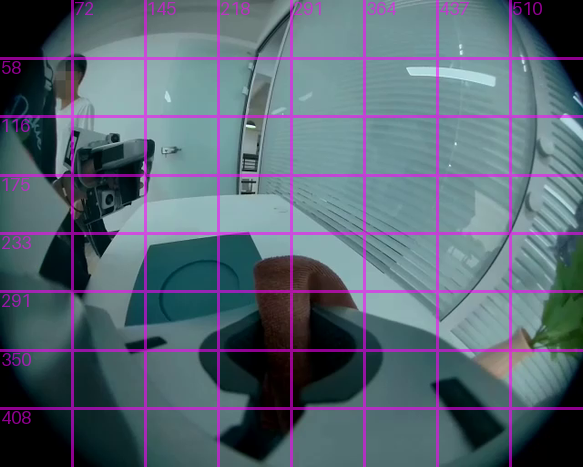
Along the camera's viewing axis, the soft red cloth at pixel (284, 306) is 7.4 cm out.
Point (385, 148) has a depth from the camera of 25.7 cm.
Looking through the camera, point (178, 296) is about 10.5 cm away.
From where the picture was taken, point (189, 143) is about 117.1 cm away.
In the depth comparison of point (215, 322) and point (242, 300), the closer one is point (215, 322).
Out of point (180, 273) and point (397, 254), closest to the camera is point (180, 273).
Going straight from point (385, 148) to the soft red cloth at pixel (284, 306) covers 37.3 cm.
